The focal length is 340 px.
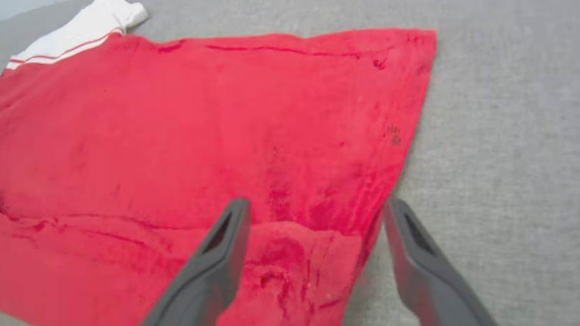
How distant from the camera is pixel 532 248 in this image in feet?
0.463

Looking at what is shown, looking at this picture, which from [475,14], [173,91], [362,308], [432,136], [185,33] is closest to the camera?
[362,308]

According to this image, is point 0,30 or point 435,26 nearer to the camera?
point 435,26

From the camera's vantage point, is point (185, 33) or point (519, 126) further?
point (185, 33)

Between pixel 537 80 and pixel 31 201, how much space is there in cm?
33.8

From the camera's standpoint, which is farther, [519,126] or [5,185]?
[5,185]

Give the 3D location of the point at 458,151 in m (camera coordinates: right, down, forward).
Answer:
(0.089, -0.006, 0.175)

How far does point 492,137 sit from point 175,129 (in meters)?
0.198

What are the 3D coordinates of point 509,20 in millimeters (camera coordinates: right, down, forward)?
(144, -94, 219)

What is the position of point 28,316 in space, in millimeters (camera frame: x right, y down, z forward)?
(-160, 94, 205)

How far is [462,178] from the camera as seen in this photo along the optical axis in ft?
0.546

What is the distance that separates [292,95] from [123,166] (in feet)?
0.404

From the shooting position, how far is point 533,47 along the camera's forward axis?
0.200 m

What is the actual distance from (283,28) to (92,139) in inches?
6.70

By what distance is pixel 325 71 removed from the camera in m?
0.232

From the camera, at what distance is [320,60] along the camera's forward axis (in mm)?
239

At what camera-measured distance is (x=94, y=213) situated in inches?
8.74

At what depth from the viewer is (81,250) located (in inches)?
8.11

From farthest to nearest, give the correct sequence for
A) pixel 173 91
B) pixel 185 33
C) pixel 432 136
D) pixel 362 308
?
pixel 185 33
pixel 173 91
pixel 432 136
pixel 362 308

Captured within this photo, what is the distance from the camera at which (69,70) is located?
328 millimetres

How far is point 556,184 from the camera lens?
15.2cm

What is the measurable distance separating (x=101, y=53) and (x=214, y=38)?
0.382 feet

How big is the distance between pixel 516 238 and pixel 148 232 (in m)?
0.193
